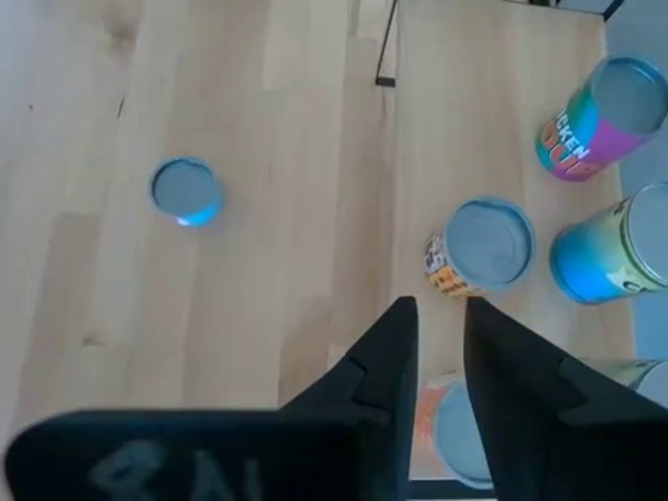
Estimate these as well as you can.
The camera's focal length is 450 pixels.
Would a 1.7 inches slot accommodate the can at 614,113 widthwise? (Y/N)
N
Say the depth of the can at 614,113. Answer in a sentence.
The distance from the camera to the can at 614,113 is 12.0 inches.
